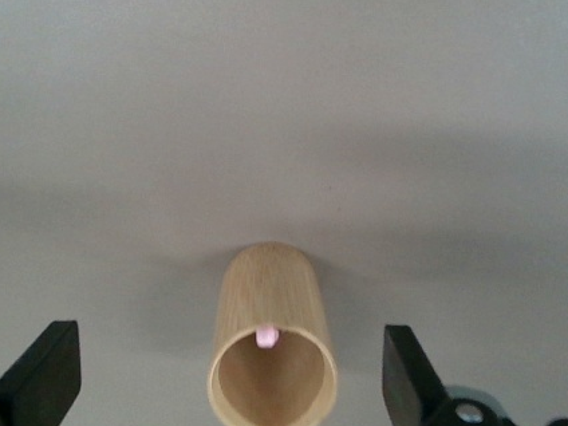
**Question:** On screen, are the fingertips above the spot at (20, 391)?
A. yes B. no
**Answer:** A

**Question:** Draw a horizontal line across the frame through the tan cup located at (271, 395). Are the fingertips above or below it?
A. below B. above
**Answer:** B

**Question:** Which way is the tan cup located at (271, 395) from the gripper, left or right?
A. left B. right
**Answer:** B

